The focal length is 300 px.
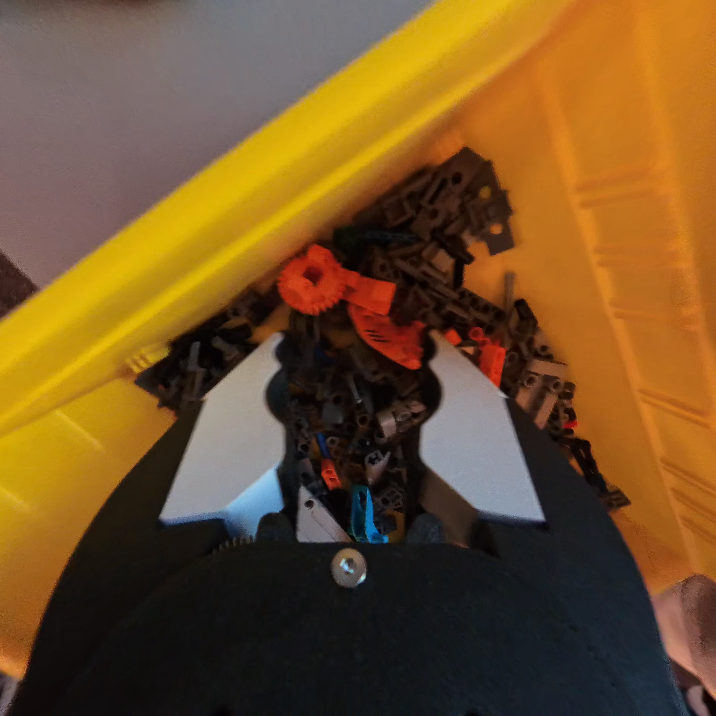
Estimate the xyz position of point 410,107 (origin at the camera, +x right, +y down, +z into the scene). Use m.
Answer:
(0.011, -0.051, 0.061)

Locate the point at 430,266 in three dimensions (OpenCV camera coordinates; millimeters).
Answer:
(34, -43, 140)

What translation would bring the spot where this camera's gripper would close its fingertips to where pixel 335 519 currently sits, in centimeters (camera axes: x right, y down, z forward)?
(-1.3, 10.9, 2.3)

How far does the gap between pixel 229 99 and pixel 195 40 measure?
0.069 ft

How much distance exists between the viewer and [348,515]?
184mm

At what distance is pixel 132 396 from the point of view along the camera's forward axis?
13.7 cm

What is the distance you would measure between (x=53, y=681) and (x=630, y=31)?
0.534ft

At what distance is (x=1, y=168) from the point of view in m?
0.122

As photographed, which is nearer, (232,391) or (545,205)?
(232,391)

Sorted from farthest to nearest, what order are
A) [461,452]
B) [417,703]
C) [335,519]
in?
[335,519]
[461,452]
[417,703]

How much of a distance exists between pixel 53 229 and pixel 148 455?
0.417ft

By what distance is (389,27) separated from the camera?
0.404ft

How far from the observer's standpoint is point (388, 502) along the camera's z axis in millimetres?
178

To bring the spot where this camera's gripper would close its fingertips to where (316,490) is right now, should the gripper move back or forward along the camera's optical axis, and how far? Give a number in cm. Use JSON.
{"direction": "forward", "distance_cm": 2.0}

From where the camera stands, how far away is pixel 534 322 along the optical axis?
0.527ft

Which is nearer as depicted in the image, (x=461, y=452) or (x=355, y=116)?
(x=355, y=116)

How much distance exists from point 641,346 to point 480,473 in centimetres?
10.4

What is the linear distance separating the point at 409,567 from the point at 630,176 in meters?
0.118

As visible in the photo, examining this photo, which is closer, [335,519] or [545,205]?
[545,205]

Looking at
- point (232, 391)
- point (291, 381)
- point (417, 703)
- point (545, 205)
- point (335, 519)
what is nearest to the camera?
point (417, 703)

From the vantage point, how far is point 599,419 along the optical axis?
0.566 feet

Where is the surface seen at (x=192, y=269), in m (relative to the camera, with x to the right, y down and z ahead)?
(-0.038, -0.020, 0.069)

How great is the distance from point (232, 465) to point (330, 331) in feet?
0.298

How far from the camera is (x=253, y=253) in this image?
8.3cm

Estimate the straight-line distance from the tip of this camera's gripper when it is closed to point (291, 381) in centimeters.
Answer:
4.3

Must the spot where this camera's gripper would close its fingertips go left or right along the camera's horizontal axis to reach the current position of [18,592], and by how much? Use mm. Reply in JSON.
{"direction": "left", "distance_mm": 90}

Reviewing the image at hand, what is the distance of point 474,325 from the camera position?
159 mm
